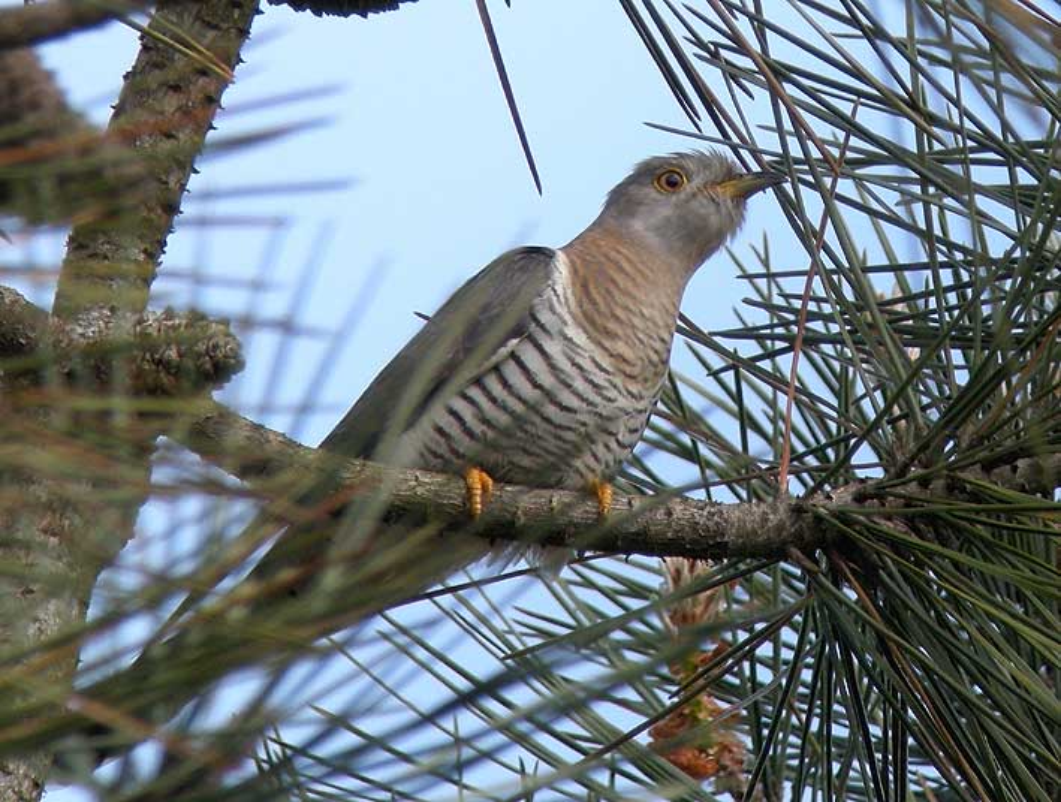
Which is nearer to us in this shot, the spot at pixel (217, 512) or the spot at pixel (698, 231)?
the spot at pixel (217, 512)
Could you figure out which of the cuckoo seen at (502, 398) and the spot at pixel (80, 190) is farther away?
the cuckoo seen at (502, 398)
Is the separation between the spot at pixel (63, 147) and the camera under 17 centimetres? (yes/no)
no
